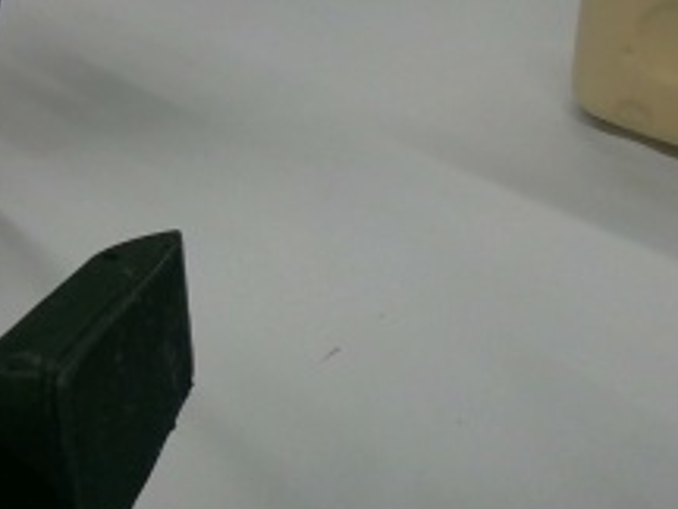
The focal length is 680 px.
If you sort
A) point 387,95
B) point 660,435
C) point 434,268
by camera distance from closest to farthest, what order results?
point 660,435, point 434,268, point 387,95

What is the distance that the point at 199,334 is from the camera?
0.208 metres

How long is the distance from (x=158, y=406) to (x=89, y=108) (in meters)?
0.254

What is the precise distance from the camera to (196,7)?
381 millimetres

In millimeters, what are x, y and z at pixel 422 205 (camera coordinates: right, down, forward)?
(30, -17, 239)

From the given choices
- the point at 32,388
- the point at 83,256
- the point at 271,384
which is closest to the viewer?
the point at 32,388

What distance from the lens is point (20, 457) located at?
0.067 m

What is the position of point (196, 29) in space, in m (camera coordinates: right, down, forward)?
(-0.074, -0.118, 0.359)

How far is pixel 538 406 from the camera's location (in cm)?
17.6

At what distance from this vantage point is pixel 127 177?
0.269 metres

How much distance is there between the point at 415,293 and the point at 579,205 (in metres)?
0.070

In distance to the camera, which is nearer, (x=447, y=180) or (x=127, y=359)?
(x=127, y=359)

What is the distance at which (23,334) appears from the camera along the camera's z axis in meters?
0.070

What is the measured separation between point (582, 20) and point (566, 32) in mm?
89

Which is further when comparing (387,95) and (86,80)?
(86,80)

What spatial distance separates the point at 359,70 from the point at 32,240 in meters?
0.156

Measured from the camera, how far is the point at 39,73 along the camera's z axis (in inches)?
13.31

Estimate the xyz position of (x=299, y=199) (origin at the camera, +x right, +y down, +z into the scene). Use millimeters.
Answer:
(-14, -20, 249)

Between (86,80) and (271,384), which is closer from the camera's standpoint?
(271,384)

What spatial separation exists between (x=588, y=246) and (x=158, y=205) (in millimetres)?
153

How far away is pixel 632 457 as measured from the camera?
0.163m

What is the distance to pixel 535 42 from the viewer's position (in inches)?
12.52

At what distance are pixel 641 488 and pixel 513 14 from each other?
25.8cm
